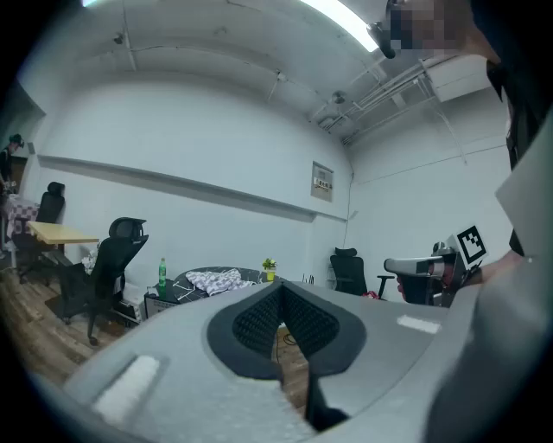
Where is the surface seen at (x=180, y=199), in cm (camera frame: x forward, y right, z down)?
(120.2, -105.3, -20.1)

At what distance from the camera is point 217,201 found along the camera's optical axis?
4.516 ft

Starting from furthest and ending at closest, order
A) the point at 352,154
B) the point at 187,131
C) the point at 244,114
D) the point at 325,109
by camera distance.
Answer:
the point at 352,154 → the point at 325,109 → the point at 244,114 → the point at 187,131

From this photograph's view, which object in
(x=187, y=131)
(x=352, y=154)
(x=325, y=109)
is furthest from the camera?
(x=352, y=154)

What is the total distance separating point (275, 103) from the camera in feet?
5.282

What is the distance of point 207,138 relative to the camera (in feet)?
3.978

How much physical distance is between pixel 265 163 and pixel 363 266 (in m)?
1.956

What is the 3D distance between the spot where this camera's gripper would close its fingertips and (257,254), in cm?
149.2

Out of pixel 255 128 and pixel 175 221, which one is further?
pixel 255 128

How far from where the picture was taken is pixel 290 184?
161.7cm

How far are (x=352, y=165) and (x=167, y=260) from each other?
3110 millimetres

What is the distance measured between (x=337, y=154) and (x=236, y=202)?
1.922 m

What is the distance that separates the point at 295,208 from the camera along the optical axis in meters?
1.794

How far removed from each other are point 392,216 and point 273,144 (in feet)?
6.154

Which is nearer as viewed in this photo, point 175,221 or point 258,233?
point 175,221

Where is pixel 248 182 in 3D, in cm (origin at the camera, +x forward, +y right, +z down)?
(138.7, -33.0, -38.6)

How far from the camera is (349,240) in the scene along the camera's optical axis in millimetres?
1982

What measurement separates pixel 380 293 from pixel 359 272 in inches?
16.36

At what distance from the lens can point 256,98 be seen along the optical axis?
1.480 m

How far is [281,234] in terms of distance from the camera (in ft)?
5.542

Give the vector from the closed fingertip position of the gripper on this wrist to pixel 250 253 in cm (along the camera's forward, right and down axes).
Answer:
(138.1, -34.2, 35.8)

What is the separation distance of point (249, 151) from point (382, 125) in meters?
2.355

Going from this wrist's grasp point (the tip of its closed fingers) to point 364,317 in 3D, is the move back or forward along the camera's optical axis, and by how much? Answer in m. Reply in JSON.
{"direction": "back", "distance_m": 0.062}

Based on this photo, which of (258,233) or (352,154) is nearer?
(258,233)

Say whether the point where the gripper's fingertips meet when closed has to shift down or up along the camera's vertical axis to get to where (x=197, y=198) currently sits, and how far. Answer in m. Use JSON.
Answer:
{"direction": "up", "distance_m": 0.267}

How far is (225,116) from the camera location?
4.262 feet

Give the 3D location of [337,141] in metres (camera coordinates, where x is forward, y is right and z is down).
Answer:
(2.139, 1.110, -1.448)
